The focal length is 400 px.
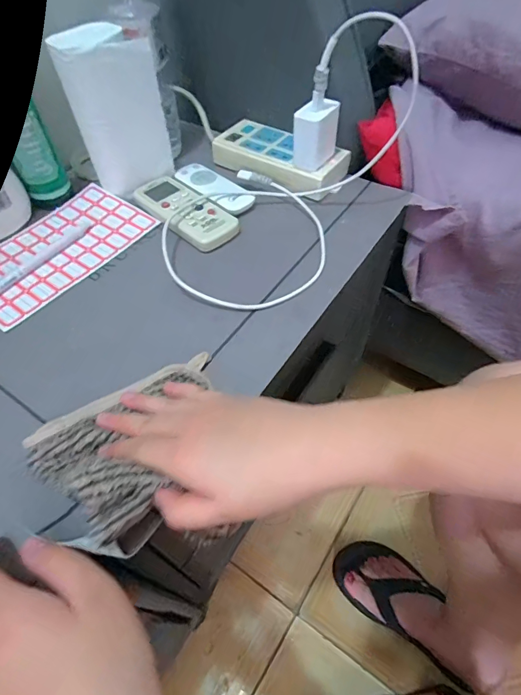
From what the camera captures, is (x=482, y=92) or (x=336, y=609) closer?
(x=482, y=92)

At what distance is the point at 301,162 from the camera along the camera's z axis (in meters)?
0.46

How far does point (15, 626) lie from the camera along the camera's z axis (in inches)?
7.18

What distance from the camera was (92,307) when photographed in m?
0.39

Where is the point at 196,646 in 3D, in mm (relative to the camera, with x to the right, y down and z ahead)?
(-95, 447, 596)

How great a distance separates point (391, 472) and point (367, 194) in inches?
14.37

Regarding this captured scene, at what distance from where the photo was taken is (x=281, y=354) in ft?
1.22

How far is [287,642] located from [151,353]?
1.758ft

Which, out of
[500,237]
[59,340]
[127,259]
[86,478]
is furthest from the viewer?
[500,237]

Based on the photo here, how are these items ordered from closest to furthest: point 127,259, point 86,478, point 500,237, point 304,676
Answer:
point 86,478 < point 127,259 < point 500,237 < point 304,676

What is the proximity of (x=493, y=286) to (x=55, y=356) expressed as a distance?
1.747ft

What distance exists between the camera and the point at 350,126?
0.50 meters

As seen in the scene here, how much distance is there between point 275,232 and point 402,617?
0.54m

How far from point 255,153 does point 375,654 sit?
0.73 meters

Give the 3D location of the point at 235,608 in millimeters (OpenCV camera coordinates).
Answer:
(-39, 413, 630)

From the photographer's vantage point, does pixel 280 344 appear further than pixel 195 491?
Yes

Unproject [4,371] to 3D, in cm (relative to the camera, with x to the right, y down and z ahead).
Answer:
(-21.9, 2.1, 34.0)

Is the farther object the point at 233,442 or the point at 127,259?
the point at 127,259

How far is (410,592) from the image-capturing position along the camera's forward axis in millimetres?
583

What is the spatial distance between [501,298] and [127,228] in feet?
1.60

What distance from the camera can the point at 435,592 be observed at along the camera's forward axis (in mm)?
592

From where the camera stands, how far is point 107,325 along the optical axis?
0.38 m

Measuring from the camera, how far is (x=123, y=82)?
1.287 ft
